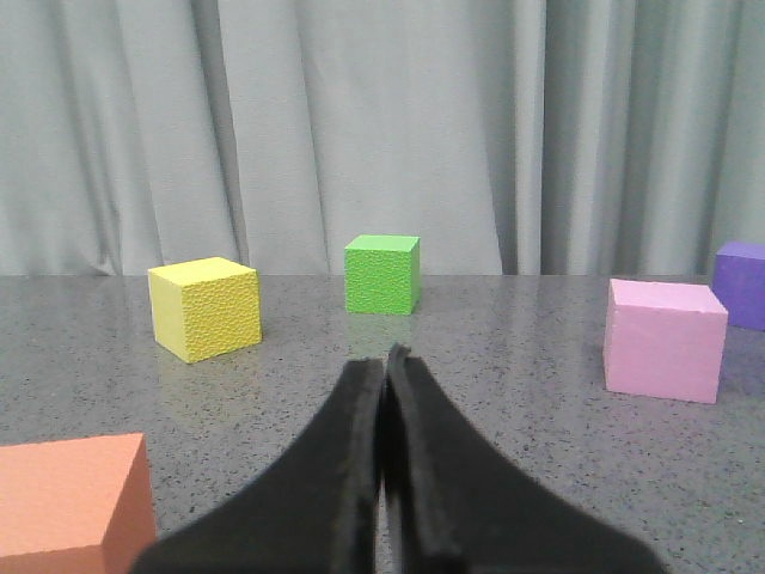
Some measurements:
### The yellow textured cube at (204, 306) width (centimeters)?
Around 8.5 centimeters, I'd say.

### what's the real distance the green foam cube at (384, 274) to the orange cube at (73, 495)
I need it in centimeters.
That's roughly 35.5 centimeters.

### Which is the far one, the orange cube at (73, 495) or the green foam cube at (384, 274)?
That's the green foam cube.

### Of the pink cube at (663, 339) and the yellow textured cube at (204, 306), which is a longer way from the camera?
The more distant is the yellow textured cube.

